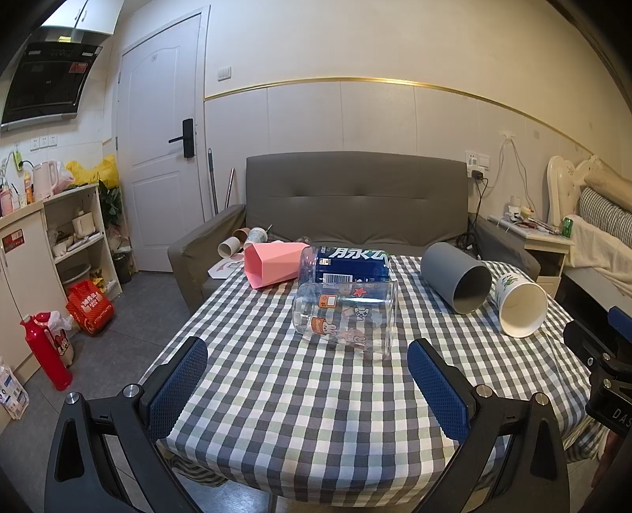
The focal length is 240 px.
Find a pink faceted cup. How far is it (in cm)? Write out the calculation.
Pixel: (272, 263)
Opposite edges: (274, 241), (279, 283)
Apparent size = sqrt((279 - 274)^2 + (283 - 241)^2) = 42 px
True size: about 6.0 cm
Depth = focal length * true size / apparent size = 240 * 6.0 / 42 = 34.3 cm
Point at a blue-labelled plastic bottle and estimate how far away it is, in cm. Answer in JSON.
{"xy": [347, 265], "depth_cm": 28.7}
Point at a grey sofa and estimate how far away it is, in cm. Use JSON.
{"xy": [356, 197], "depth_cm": 112.7}
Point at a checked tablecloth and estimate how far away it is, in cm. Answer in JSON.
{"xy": [300, 398], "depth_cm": 18.2}
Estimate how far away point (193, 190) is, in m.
1.360
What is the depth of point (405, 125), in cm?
104.0
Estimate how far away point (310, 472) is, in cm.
12.0
